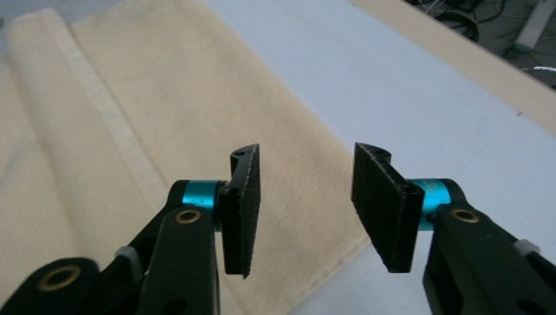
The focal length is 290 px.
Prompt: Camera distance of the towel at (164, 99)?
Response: 0.256 meters.

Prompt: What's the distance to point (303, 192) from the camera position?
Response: 0.210 meters.

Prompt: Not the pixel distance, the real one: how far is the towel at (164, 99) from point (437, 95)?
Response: 0.246 meters.

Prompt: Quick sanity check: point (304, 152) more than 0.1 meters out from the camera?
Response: Yes.

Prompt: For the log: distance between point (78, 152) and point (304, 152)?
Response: 0.183 meters.

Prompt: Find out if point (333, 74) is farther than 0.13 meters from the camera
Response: Yes.

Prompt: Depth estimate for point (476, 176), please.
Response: 0.216 meters.

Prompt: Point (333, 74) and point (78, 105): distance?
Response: 0.234 meters.

